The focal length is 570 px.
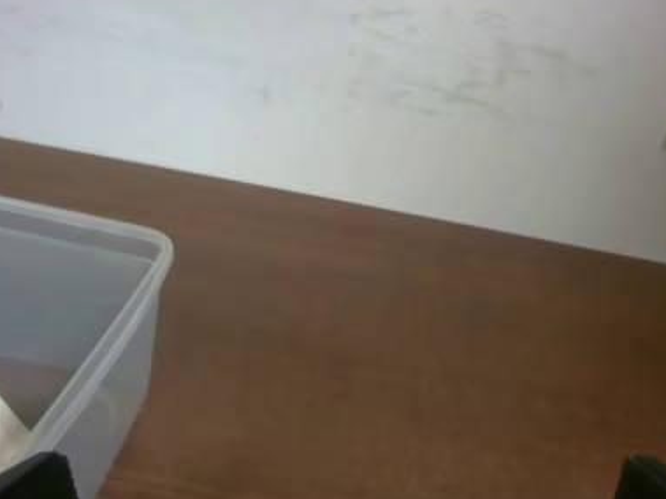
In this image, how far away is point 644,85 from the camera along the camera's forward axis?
57.2 cm

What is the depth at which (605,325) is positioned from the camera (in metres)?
0.503

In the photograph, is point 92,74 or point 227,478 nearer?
point 227,478

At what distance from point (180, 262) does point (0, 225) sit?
179 millimetres

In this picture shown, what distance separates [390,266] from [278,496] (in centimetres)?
27.7

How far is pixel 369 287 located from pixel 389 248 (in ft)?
0.266

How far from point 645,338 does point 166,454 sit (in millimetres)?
418

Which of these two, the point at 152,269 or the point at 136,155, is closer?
the point at 152,269

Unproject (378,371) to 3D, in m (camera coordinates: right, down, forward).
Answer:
(0.032, 0.084, 0.391)

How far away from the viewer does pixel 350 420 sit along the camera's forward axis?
0.345 meters

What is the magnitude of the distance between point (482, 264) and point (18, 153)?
1.587ft

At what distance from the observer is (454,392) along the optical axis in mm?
386

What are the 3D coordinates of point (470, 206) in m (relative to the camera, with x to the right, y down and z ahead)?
(0.153, -0.048, 0.638)

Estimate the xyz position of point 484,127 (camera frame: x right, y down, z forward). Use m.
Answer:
(0.158, -0.127, 0.599)

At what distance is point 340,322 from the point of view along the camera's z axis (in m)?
0.434

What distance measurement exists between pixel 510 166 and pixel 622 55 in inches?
5.85

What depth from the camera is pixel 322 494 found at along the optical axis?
29.3 centimetres

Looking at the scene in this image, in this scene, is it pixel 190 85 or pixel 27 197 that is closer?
pixel 27 197

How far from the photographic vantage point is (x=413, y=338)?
432 millimetres

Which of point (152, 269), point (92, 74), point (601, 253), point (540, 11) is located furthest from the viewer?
point (601, 253)

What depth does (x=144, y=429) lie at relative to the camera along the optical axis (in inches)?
12.24

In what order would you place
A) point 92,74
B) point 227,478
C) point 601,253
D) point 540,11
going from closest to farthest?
point 227,478
point 540,11
point 92,74
point 601,253

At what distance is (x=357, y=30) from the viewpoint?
0.563m
